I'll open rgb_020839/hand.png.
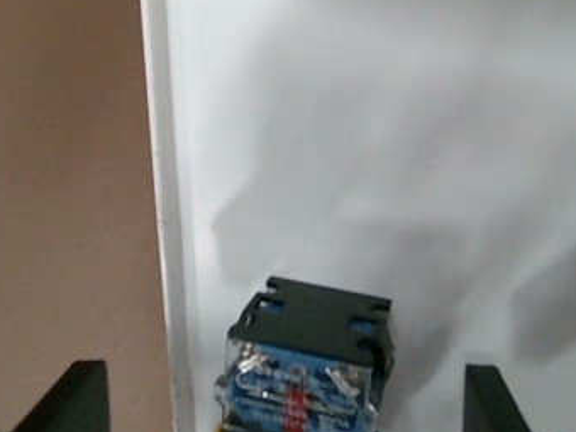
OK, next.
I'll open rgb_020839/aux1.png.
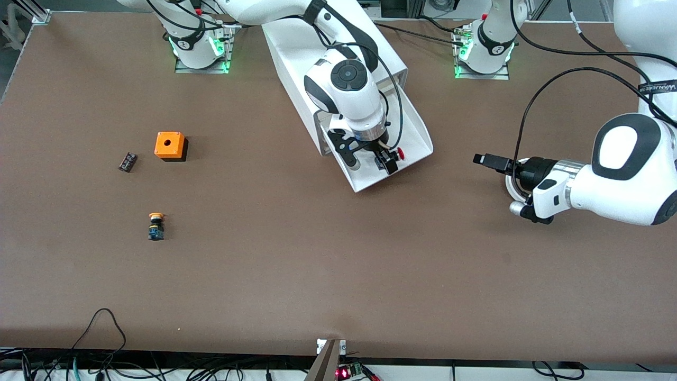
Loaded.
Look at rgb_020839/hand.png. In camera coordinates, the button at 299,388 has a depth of 15.3 cm.
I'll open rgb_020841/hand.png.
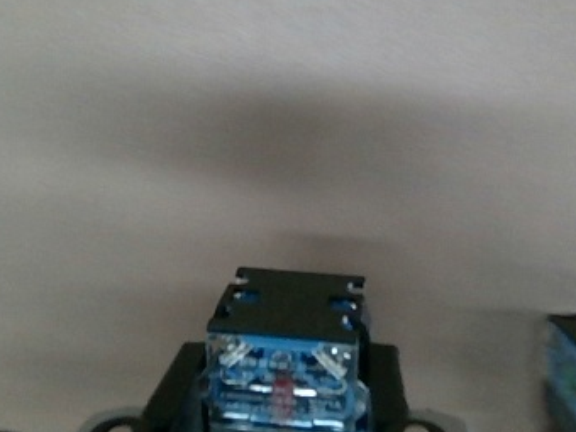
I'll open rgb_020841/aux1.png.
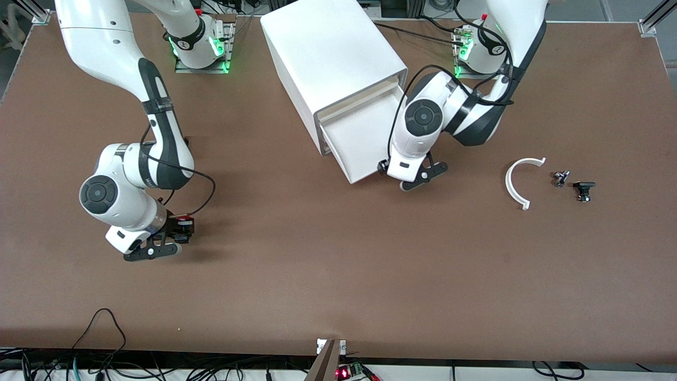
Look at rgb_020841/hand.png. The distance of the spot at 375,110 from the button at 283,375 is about 11.3 cm.
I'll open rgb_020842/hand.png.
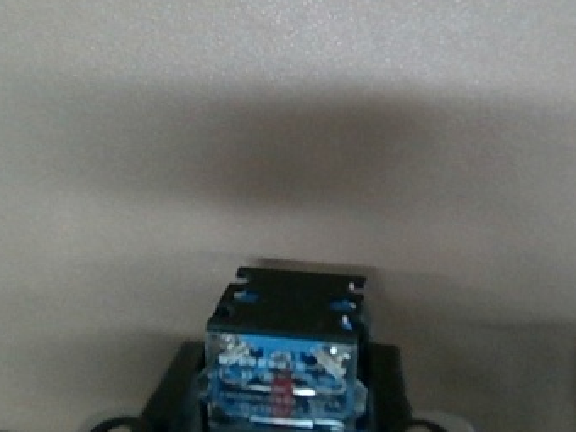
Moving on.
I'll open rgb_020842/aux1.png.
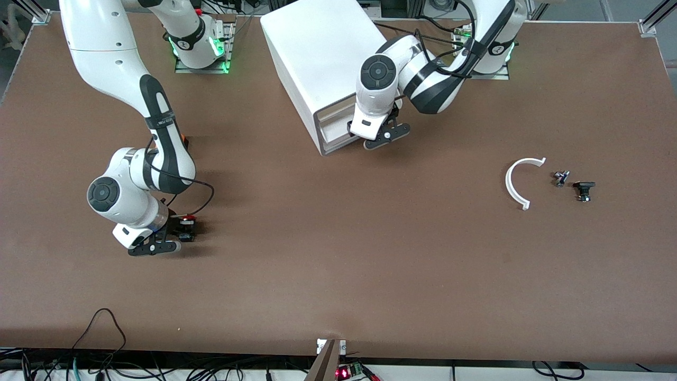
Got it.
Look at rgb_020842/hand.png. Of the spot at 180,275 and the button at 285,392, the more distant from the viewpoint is the spot at 180,275.
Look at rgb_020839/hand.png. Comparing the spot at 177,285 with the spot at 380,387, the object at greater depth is the spot at 177,285.
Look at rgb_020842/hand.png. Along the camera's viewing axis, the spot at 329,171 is 17.5 cm out.
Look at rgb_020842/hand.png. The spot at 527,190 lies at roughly 17.0 cm from the camera.
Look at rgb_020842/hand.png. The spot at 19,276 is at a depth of 19.0 cm.
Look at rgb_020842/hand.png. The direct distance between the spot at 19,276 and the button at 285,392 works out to 8.8 cm.
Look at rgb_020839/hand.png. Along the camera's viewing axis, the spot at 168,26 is 16.8 cm out.
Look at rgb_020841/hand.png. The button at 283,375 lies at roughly 14.6 cm from the camera.
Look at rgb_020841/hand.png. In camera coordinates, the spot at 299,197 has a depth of 23.6 cm.
